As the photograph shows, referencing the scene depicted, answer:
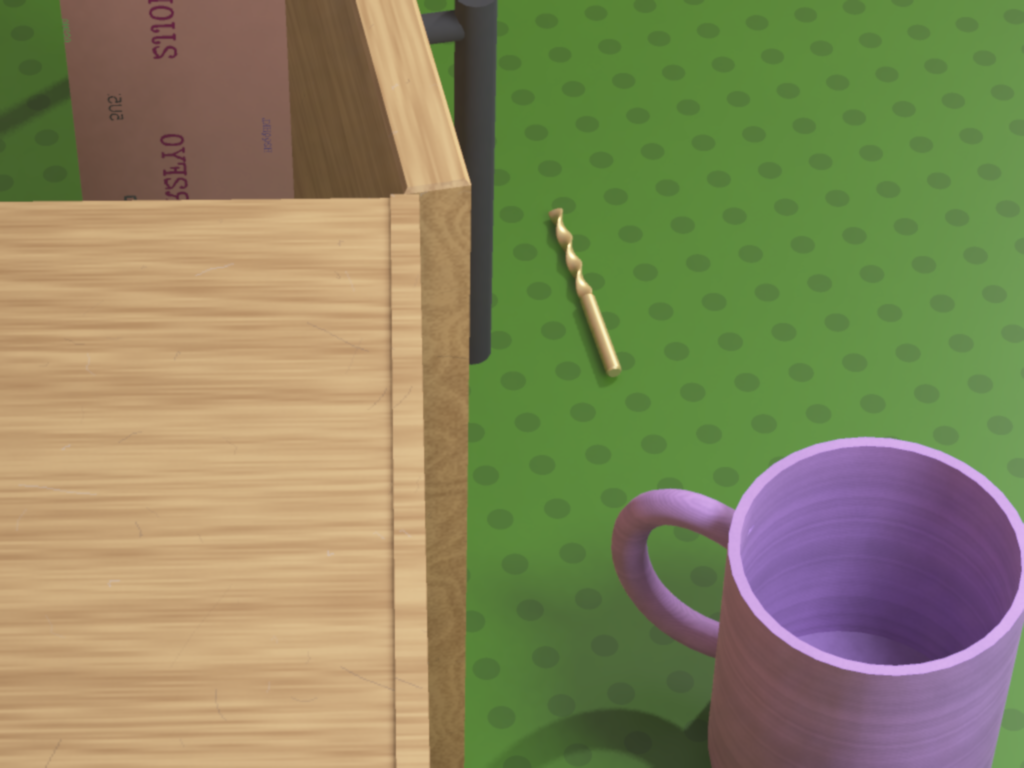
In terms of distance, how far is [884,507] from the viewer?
878 millimetres

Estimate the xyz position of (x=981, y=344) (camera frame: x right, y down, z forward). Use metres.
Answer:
(0.146, -0.012, 1.001)

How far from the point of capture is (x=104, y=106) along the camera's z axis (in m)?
0.945

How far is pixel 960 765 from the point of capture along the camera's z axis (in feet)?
2.796

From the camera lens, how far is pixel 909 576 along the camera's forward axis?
2.937 ft

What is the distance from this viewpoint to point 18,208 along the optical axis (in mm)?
652

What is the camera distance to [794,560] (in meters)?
0.889

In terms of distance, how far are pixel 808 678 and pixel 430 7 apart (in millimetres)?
363

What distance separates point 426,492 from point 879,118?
0.383 meters

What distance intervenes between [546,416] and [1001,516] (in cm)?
17.8

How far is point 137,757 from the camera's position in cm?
56.3

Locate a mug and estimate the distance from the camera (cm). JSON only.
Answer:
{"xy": [853, 592], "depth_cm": 90.6}

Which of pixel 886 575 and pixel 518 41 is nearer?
pixel 886 575

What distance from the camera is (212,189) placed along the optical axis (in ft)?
3.191

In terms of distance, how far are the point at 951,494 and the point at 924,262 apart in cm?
17.6

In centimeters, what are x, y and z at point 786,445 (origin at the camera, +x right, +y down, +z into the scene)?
(8.3, 1.9, 97.2)

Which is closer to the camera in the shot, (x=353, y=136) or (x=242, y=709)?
(x=242, y=709)

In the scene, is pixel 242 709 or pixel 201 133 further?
pixel 201 133
